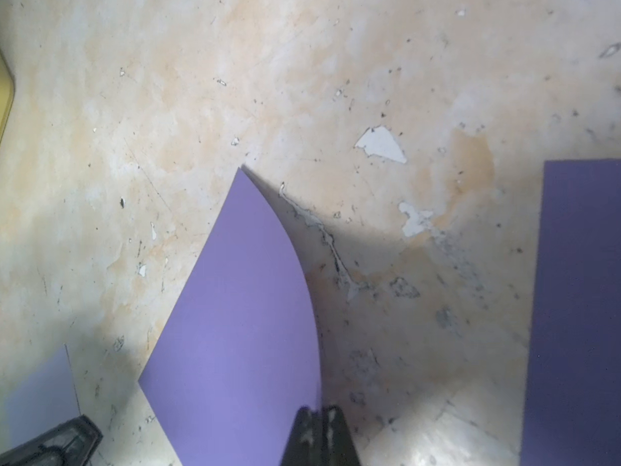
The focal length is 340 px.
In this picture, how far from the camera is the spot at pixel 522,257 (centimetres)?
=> About 10.3 centimetres.
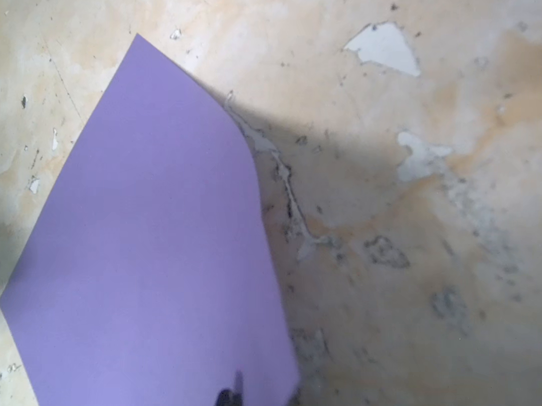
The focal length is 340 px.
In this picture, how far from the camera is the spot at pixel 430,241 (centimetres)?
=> About 8.5 centimetres.
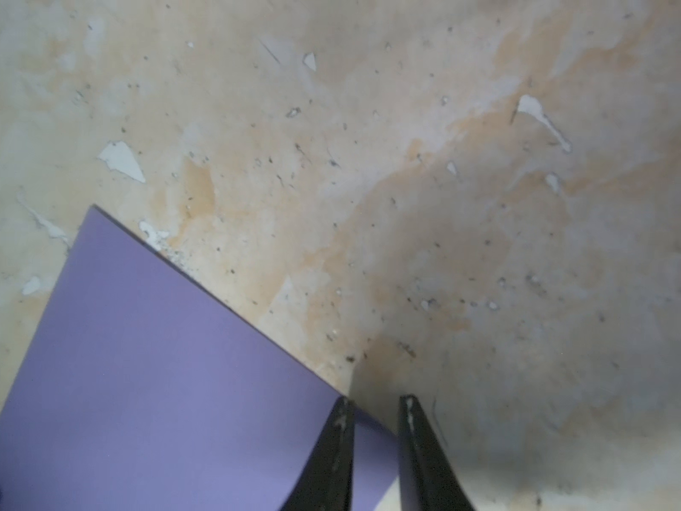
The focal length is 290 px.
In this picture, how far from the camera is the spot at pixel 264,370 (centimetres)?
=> About 10.7 centimetres.
